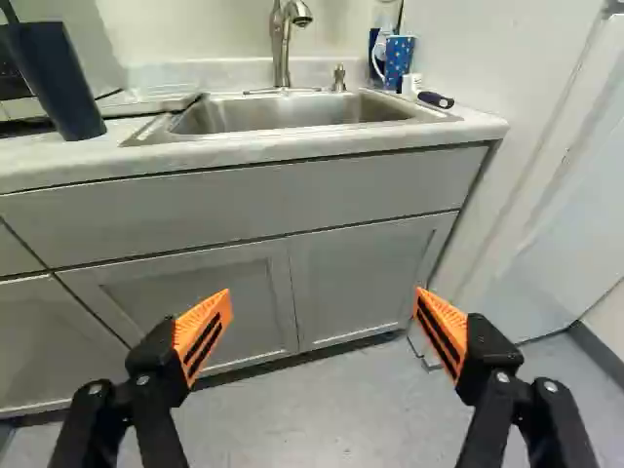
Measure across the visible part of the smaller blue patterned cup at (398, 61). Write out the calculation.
True size: about 9.0 cm
Edge pixels: (385, 53), (409, 68)
Size in pixels = sqrt((409 - 385)^2 + (68 - 53)^2) = 28 px
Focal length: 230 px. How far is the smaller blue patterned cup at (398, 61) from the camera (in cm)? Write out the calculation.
Depth = focal length * true size / size in pixels = 230 * 9.0 / 28 = 73.9 cm
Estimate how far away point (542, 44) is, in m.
0.389
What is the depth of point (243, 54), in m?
0.772
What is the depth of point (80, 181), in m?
0.360
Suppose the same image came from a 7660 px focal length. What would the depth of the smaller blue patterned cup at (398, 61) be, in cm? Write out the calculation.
Depth = focal length * true size / size in pixels = 7660 * 9.0 / 28 = 2462.1 cm
